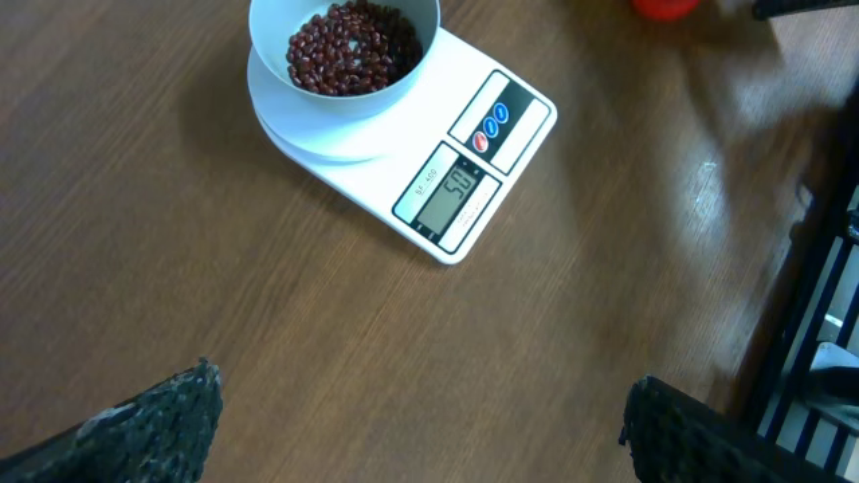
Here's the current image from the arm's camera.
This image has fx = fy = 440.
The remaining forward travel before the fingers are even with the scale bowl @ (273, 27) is 0.255 m.
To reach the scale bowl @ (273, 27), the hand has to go left.
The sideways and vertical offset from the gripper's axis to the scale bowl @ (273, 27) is 0.106 m left and 0.074 m up.
